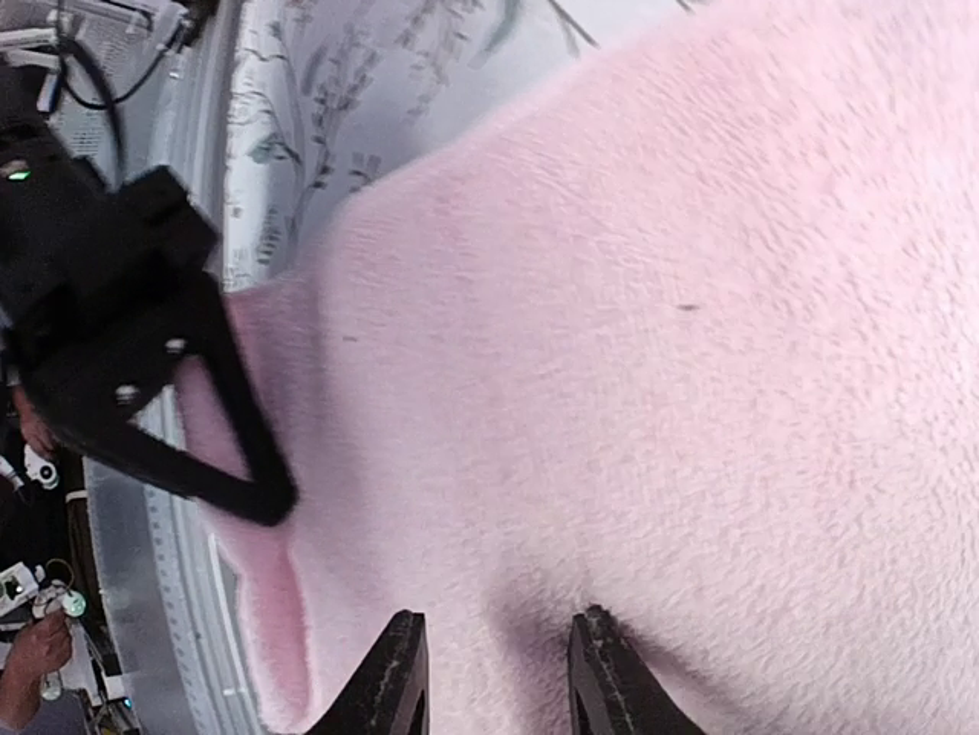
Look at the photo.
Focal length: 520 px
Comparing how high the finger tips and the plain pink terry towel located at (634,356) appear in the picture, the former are lower.
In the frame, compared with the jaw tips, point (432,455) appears higher.
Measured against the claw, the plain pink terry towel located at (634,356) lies right.
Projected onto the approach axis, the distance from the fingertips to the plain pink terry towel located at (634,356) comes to 2.9 centimeters.
